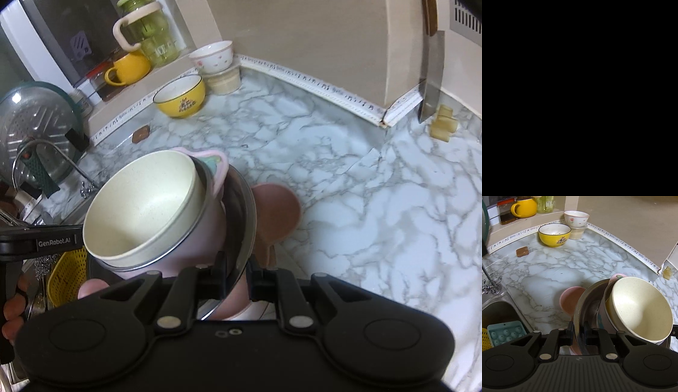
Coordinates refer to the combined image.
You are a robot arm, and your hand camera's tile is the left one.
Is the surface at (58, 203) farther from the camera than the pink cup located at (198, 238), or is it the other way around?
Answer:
The surface at (58, 203)
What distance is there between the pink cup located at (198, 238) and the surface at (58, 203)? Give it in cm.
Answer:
65.5 cm
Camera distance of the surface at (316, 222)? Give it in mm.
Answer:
280 mm
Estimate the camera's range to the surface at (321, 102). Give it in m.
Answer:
0.354 m
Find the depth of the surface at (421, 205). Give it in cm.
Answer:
23.9 cm
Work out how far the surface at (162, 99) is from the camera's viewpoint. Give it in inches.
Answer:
19.8 in
